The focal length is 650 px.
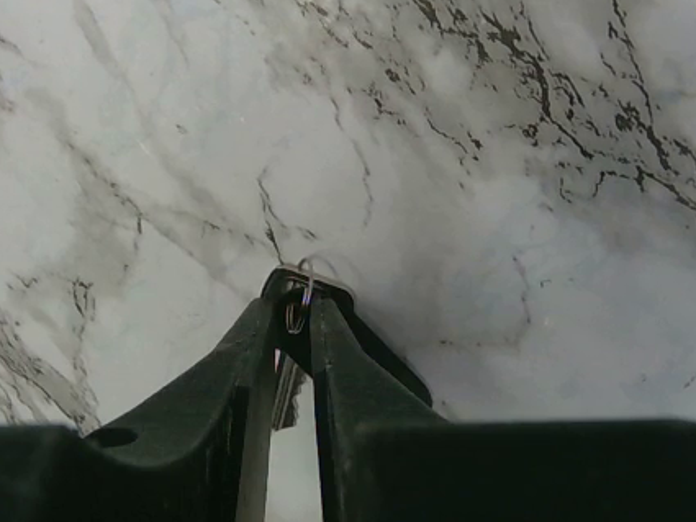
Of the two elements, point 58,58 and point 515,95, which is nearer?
point 515,95

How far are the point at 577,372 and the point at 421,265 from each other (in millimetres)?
41

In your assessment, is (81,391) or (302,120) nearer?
(302,120)

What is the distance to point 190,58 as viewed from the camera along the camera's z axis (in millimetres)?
142

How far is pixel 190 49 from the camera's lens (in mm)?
142

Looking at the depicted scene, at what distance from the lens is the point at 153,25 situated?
142 mm

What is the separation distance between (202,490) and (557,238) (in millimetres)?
95

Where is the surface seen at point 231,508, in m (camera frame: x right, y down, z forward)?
(-0.015, 0.031, 0.082)

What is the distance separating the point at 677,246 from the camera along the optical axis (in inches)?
5.00

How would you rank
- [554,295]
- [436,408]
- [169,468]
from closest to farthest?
[169,468]
[554,295]
[436,408]

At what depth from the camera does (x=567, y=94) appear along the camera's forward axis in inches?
4.78

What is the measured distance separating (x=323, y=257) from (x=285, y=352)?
0.093 ft

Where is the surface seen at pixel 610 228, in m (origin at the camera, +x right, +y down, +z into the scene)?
(0.052, -0.007, 0.130)

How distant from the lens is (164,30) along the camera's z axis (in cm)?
14.2

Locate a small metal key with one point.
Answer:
[284,391]

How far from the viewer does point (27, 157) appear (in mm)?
171

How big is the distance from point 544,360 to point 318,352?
0.195ft

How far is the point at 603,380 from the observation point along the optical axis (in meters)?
0.145
